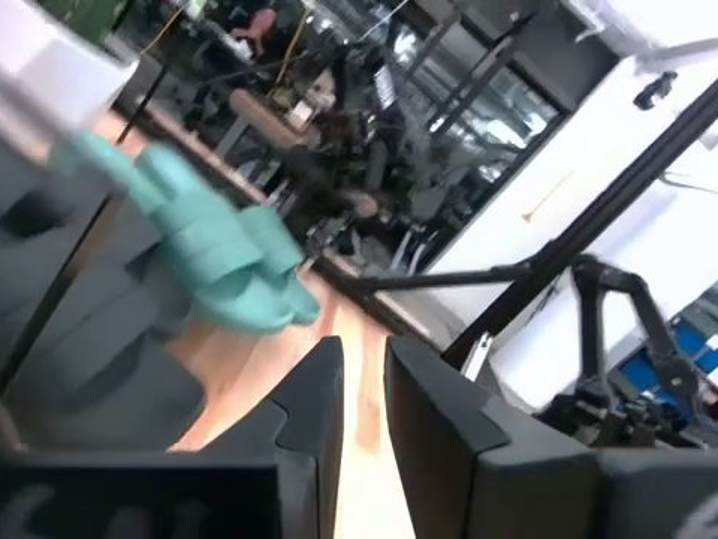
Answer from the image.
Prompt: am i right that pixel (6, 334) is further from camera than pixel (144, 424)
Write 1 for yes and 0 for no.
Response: 0

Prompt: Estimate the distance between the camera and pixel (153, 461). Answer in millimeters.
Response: 35 millimetres.

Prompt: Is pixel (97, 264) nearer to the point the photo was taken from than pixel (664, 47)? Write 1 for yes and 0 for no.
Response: 1

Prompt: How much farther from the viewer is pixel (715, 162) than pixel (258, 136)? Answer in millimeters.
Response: 1603 millimetres.

